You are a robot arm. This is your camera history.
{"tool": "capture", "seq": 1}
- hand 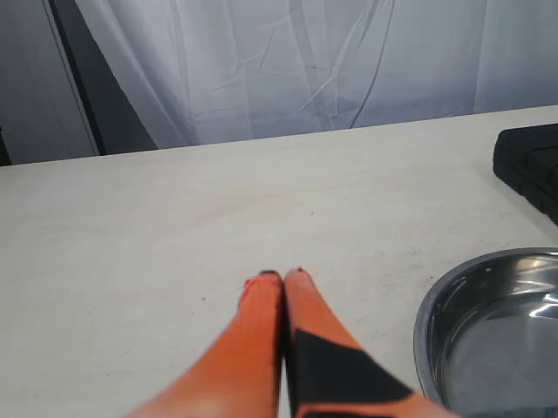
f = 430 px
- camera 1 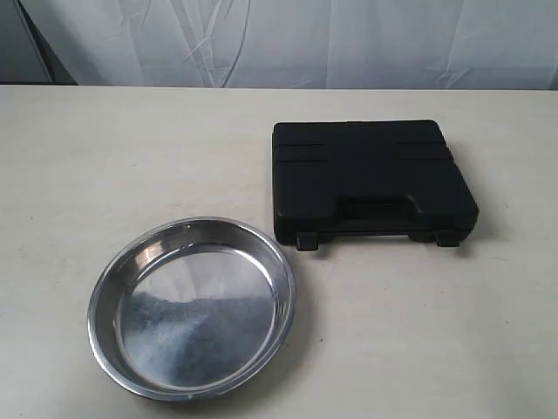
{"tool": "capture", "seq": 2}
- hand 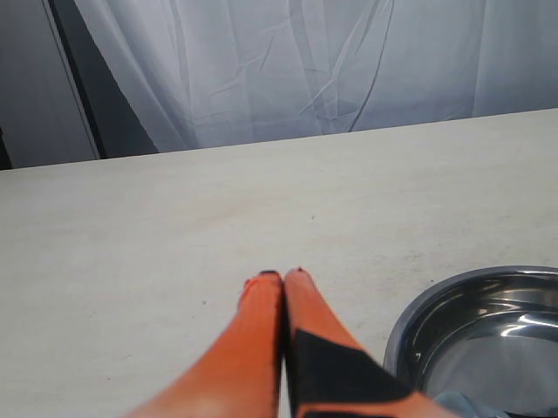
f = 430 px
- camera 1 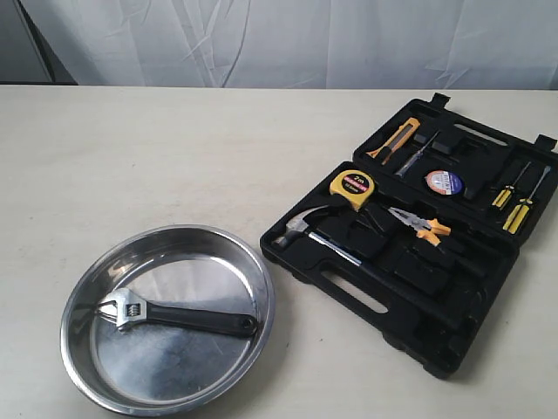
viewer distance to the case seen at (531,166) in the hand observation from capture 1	48.7 centimeters.
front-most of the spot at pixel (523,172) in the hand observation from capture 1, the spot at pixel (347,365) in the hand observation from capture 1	The spot at pixel (347,365) in the hand observation from capture 1.
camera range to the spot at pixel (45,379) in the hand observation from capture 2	33.9 centimeters.
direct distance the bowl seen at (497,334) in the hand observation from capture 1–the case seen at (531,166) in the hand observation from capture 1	23.1 centimeters.
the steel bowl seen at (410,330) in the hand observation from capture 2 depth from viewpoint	30.4 centimeters.
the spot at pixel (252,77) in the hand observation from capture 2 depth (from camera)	76.0 centimeters.
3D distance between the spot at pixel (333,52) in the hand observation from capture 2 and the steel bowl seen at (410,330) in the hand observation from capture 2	55.7 centimeters.
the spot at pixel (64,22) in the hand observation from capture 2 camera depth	72.6 centimeters.
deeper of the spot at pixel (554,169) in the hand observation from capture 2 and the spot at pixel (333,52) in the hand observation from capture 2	The spot at pixel (333,52) in the hand observation from capture 2.
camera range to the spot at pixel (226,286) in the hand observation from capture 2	41.8 centimeters.
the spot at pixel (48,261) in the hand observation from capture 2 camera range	47.6 centimeters.
